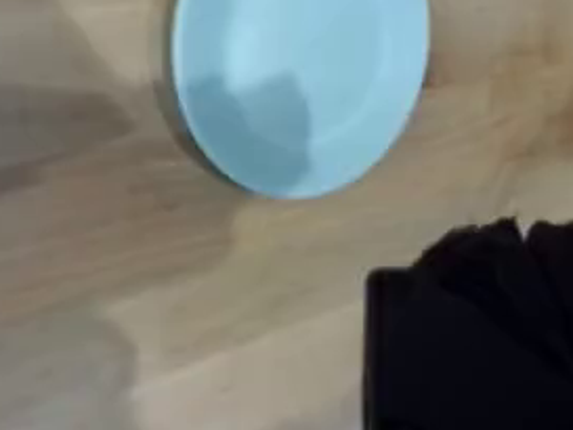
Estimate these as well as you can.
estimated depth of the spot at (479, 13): 0.34 m
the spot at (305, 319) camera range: 0.33 m
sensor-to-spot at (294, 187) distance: 0.30 m
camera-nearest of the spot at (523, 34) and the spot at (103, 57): the spot at (103, 57)
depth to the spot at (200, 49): 0.26 m
